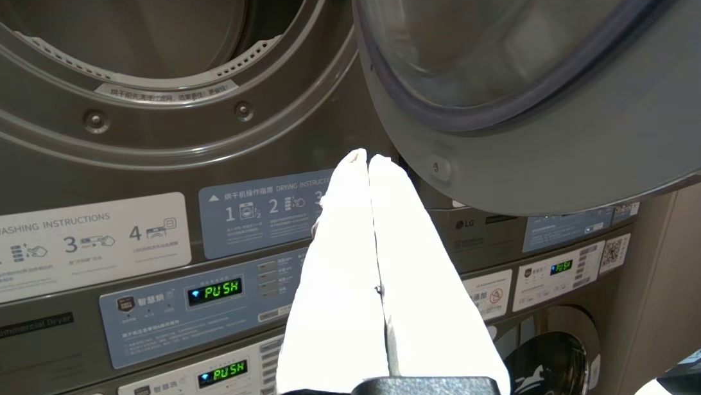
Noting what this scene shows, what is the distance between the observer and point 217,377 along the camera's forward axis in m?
0.576

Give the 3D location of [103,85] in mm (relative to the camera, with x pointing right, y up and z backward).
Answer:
(-269, 123, -441)

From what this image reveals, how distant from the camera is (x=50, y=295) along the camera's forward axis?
0.436m

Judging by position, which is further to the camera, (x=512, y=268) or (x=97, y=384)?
(x=512, y=268)

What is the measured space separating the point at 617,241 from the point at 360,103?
31.26 inches

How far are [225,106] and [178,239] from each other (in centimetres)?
17.0

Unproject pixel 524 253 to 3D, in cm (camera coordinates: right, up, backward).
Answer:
(33.3, -10.7, -82.3)

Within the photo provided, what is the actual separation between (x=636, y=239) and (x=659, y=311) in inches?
8.52

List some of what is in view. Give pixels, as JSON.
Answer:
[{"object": "dryer door", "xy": [533, 76]}]

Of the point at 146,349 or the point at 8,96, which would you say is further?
the point at 146,349

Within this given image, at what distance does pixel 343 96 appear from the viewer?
0.560 meters

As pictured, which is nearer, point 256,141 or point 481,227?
point 256,141

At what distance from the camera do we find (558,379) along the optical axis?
3.470ft

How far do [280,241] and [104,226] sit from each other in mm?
215

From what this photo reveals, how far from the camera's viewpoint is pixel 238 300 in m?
0.557

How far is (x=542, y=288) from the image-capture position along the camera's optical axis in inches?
35.05

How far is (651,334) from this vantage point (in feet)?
3.851

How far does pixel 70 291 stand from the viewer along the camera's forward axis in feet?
1.461
